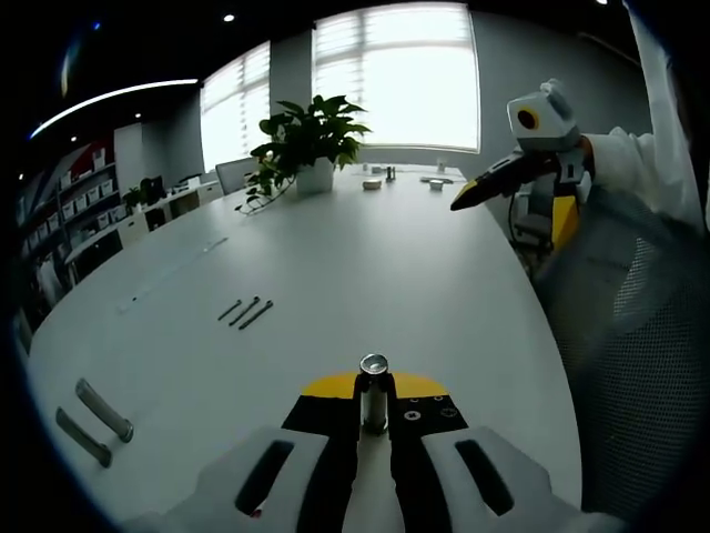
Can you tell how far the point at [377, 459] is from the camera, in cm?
about 11.0 cm
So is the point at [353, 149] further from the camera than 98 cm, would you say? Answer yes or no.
no
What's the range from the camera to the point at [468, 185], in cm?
about 25.9 cm
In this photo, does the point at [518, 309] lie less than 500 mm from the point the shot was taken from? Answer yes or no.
yes
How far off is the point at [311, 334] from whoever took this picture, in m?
about 0.209 m
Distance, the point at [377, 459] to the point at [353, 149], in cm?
about 84.6 cm
